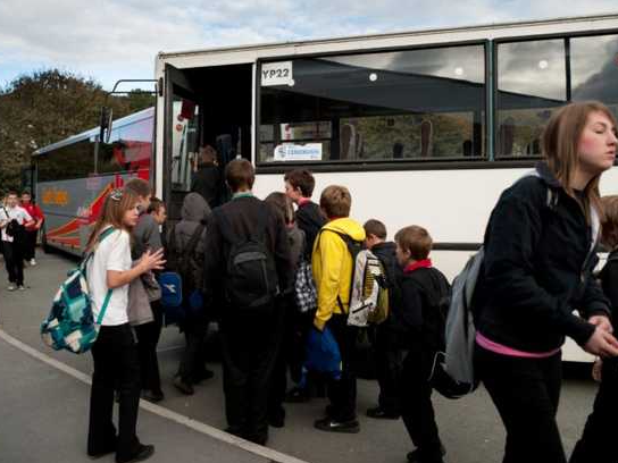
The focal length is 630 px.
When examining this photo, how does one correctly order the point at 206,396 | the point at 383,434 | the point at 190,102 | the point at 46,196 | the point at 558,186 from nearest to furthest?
the point at 558,186
the point at 383,434
the point at 206,396
the point at 190,102
the point at 46,196

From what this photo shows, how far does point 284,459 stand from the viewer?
4.01 metres

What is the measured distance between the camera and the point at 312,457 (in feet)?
13.7

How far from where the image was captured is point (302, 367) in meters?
5.22

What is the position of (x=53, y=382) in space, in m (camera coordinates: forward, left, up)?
(5.90, 2.42, -1.44)

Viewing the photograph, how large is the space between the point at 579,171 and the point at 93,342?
2.88m

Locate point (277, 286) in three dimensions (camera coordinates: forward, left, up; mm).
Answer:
(4327, 216, -380)

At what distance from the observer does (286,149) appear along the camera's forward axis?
6446 millimetres

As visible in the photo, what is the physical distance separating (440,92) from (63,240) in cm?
1590

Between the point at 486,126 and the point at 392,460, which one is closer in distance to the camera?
the point at 392,460

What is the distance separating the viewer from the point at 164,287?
5200 mm

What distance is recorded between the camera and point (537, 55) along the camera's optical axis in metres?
5.67

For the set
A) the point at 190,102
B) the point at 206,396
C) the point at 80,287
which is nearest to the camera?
the point at 80,287

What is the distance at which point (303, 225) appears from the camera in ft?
17.1

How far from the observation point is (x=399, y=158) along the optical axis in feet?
19.8

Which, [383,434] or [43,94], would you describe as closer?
[383,434]

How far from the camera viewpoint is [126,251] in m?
3.94

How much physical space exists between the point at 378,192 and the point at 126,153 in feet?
26.8

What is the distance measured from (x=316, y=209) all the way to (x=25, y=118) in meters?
35.8

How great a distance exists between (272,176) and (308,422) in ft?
8.49

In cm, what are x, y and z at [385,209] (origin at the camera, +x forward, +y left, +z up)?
(599, -73, 21)

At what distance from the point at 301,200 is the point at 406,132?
1484 millimetres

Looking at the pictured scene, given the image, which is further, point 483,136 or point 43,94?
point 43,94
